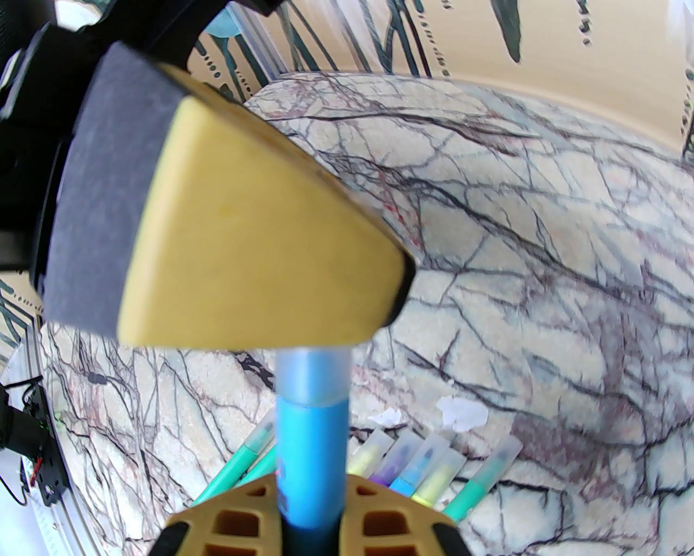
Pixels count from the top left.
**Question:** Please tell me the depth of the blue pen located at x=312, y=435 as seen from the camera.
**Answer:** Seen from the camera, the blue pen located at x=312, y=435 lies at a depth of 0.066 m.

**Question:** Please tell me the depth of point x=500, y=303 as seen from the camera.
**Answer:** Seen from the camera, point x=500, y=303 lies at a depth of 0.239 m.

**Question:** Please tell me the depth of the cap located at x=312, y=374 as seen from the camera.
**Answer:** Seen from the camera, the cap located at x=312, y=374 lies at a depth of 0.066 m.

